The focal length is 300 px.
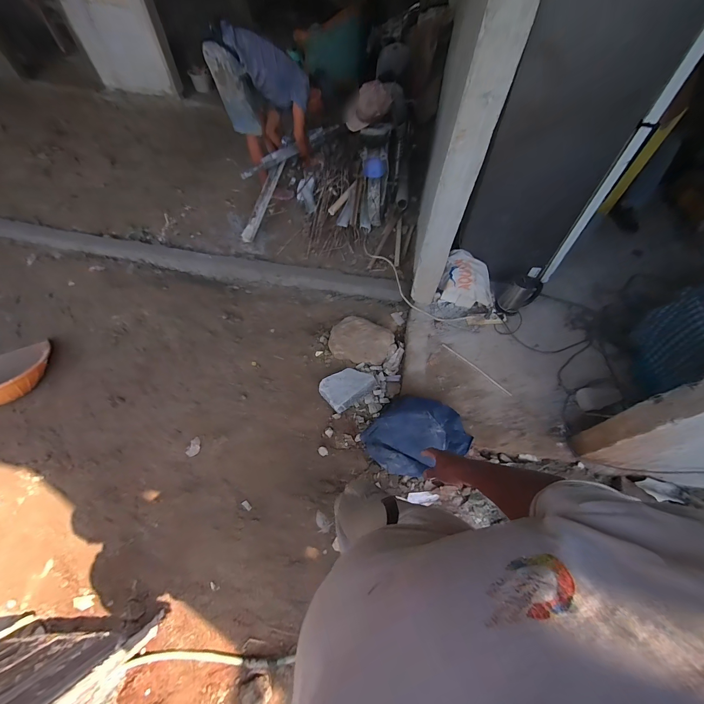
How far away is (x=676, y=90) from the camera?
3.790 ft

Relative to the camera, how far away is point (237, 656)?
106.0 cm

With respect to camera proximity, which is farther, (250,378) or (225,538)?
(250,378)

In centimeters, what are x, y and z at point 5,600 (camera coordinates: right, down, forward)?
(-136.8, 98.0, 119.8)

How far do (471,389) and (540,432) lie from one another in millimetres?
356

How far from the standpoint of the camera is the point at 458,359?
164.6cm

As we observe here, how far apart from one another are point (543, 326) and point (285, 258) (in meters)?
1.721

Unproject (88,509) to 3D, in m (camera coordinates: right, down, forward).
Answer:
(-1.132, 0.677, 1.304)

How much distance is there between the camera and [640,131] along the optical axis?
4.237 feet

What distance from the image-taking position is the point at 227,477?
55.42 inches

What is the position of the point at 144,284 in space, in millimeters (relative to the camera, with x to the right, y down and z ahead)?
(-1345, -436, 1965)

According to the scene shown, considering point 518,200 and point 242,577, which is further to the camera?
point 518,200

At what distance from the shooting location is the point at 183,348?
1727mm

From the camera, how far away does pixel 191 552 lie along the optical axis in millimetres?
1205

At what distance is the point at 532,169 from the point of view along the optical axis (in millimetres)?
1481

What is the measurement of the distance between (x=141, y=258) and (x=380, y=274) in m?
1.715

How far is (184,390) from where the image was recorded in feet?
5.317

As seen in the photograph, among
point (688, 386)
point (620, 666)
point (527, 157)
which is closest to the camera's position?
point (620, 666)

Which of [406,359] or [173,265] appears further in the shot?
[173,265]

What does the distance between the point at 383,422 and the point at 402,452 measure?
151 mm

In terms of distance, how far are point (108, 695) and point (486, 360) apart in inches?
79.97

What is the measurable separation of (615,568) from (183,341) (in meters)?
1.941

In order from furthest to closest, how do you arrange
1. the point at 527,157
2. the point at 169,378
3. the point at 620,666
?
the point at 169,378 → the point at 527,157 → the point at 620,666
